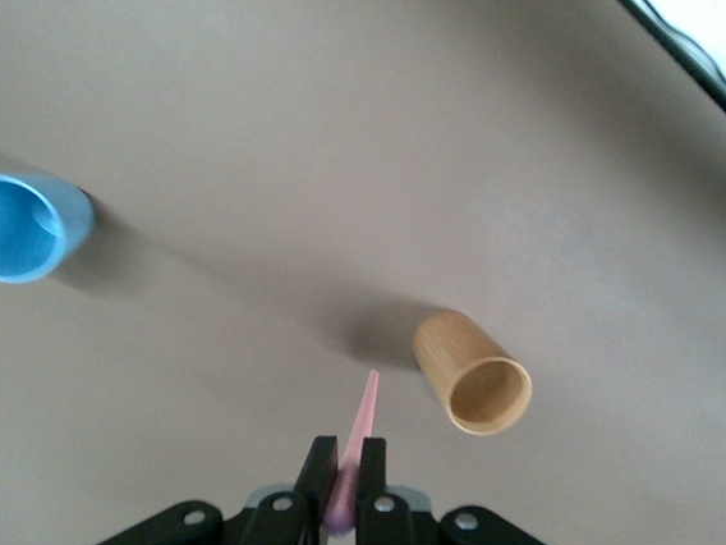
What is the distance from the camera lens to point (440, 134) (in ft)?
1.642

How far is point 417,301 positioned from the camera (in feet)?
1.785

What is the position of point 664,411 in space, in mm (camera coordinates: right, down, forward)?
(408, 188, 644)

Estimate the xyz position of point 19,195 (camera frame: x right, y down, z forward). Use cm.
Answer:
(-30.1, -6.8, 44.5)

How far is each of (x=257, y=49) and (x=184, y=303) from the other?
25.3 cm

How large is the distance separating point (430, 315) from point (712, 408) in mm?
447

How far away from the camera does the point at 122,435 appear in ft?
1.737

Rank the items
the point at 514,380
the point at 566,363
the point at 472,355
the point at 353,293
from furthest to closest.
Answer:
the point at 566,363
the point at 353,293
the point at 514,380
the point at 472,355

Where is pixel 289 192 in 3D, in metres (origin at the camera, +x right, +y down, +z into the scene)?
(-0.072, -0.078, 0.492)

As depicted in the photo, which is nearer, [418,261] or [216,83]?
[216,83]

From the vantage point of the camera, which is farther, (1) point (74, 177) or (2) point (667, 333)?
(2) point (667, 333)

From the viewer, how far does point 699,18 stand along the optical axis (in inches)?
20.15

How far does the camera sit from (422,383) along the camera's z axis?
0.572 metres

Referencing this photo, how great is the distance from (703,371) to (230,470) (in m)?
0.620

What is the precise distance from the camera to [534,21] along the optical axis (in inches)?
19.15

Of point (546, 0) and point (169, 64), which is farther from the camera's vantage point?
point (546, 0)

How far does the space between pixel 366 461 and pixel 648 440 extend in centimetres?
67.0

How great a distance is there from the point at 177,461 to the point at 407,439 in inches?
10.34

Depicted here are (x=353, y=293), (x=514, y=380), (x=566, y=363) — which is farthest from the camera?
(x=566, y=363)

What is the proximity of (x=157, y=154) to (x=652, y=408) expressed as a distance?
0.670 m

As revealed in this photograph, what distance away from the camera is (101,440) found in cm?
52.8

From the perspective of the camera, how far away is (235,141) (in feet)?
1.549

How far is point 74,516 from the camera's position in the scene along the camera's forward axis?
54.5cm
